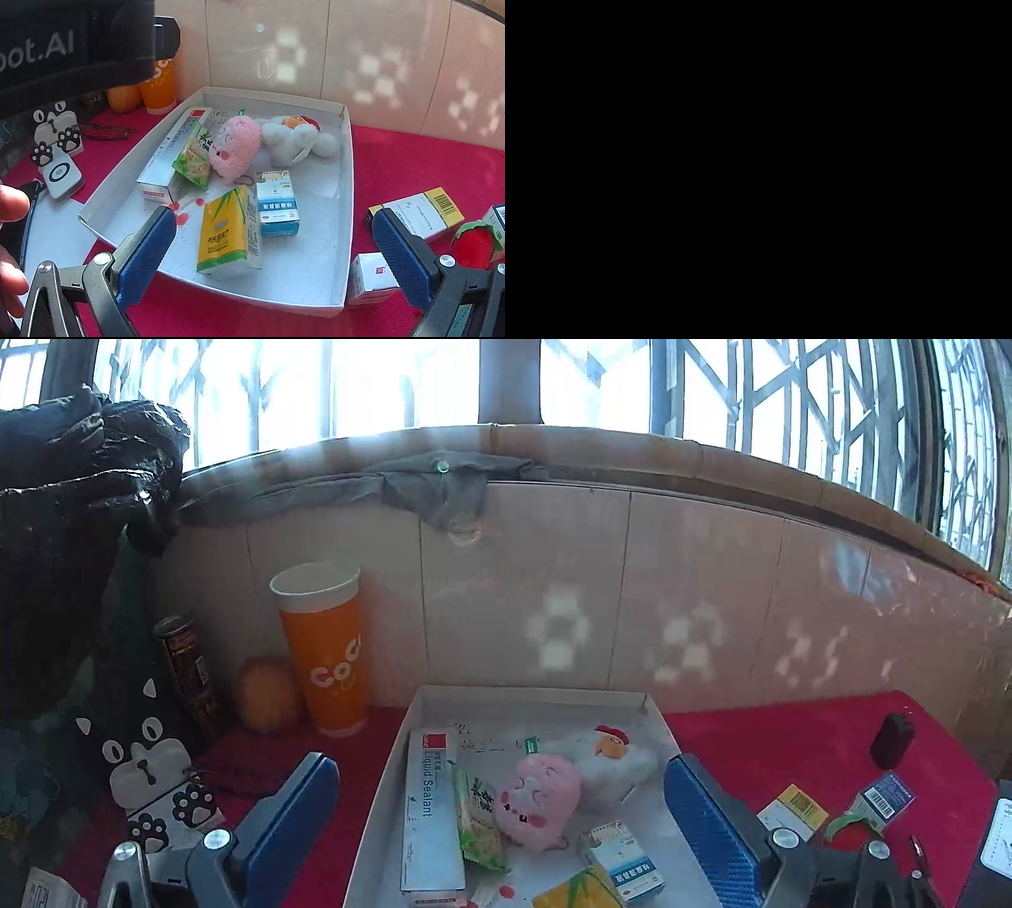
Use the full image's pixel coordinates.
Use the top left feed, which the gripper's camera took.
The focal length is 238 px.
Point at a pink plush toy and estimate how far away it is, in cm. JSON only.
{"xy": [236, 146], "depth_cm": 25.0}
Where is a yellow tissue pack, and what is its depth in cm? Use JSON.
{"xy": [225, 235], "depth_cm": 17.4}
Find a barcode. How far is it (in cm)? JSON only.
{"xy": [446, 205], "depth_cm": 21.7}
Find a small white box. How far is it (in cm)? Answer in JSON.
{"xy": [371, 274], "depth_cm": 14.0}
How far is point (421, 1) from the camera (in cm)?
25.8
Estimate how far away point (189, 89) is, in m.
0.43
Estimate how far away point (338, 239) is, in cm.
21.4
